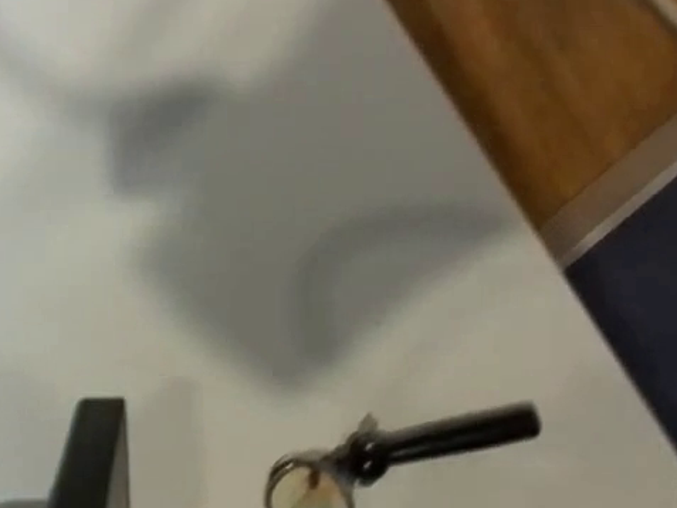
- Distance (the surface at (119, 287), the surface at (47, 162)): 44 mm.
- the surface at (97, 91) observed depth: 299 mm.
- range to the surface at (63, 395): 313 mm.
